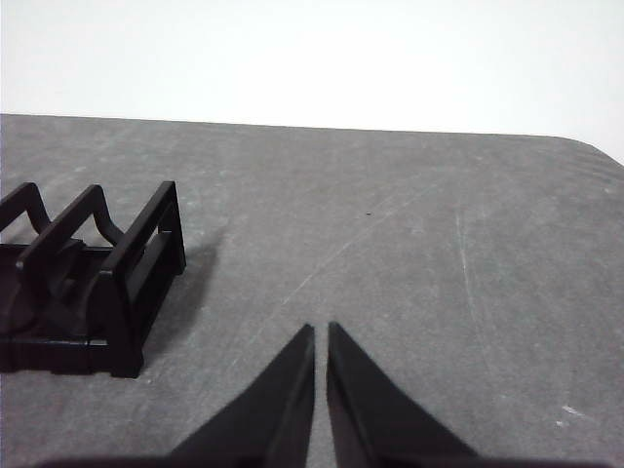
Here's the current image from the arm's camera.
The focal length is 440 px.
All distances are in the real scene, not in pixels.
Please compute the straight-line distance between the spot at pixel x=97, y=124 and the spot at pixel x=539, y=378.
approx. 0.671 metres
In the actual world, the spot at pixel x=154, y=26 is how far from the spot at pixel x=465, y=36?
approx. 0.449 metres
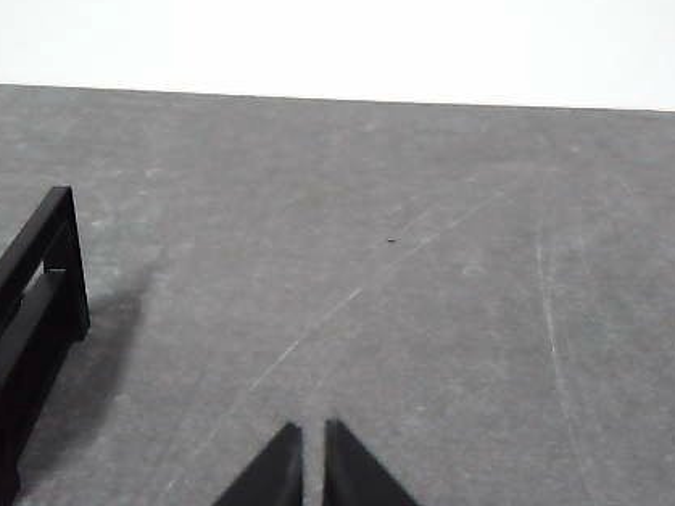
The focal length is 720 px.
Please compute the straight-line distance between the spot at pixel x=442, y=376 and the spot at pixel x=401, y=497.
approx. 0.260 metres
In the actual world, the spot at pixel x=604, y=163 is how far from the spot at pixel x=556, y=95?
approx. 0.136 metres
